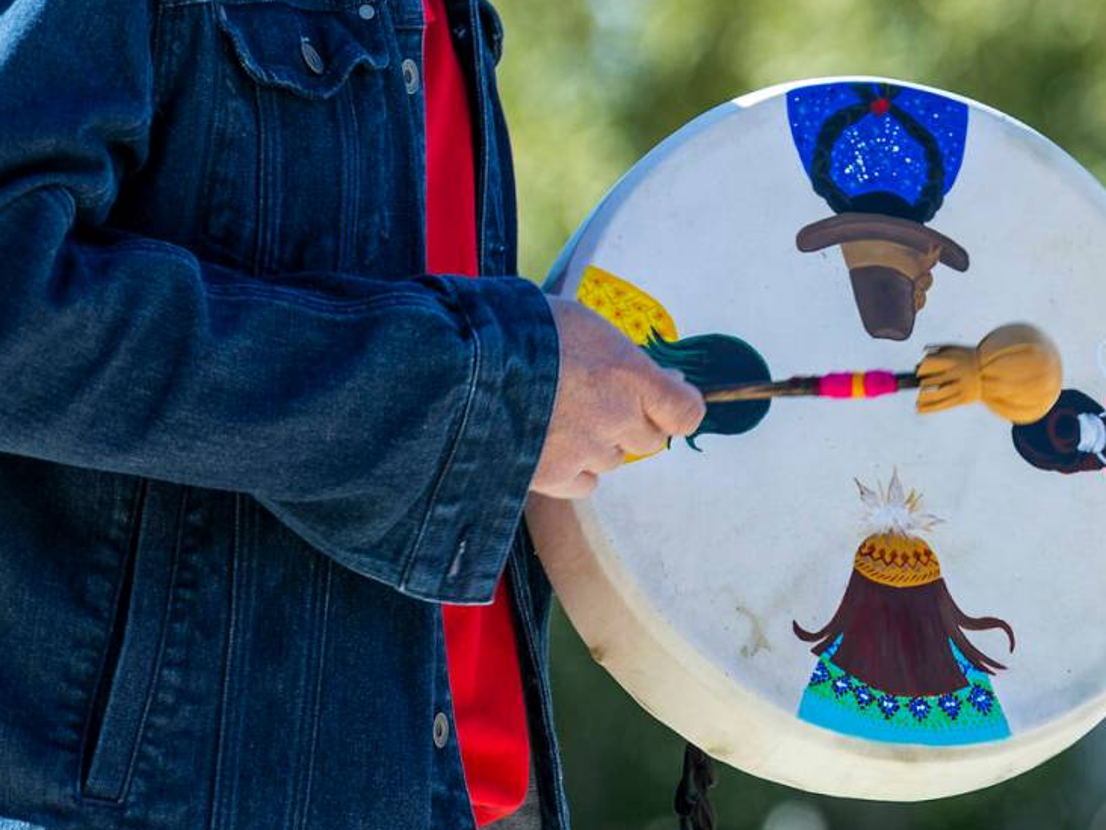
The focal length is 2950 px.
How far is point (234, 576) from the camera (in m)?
1.349
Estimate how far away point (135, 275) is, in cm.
128.1
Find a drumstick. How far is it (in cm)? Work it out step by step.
Position in the image: (942, 378)
Opposite edges: (706, 396), (1059, 369)
Span in the image = √((1059 - 706)² + (396 - 369)²) = 354 px
Real span ≈ 19.4 cm
Depth = focal length × real span / span in the image = 2950 × 19.4 / 354 = 161.7 cm
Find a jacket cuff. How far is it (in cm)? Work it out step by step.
Position in the image: (488, 445)
Opposite edges: (452, 602), (528, 281)
Span in the image = √((528 - 452)² + (602 - 281)²) = 330 px
Real span ≈ 15.1 cm
Depth = focal length × real span / span in the image = 2950 × 15.1 / 330 = 135.0 cm
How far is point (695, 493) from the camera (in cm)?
160.3
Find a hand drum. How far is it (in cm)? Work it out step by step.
Position in the image: (887, 496)
Opposite edges: (845, 79), (929, 792)
Span in the image = √((929 - 845)² + (792 - 79)²) = 718 px
Real span ≈ 40.3 cm
Depth = focal length × real span / span in the image = 2950 × 40.3 / 718 = 165.6 cm
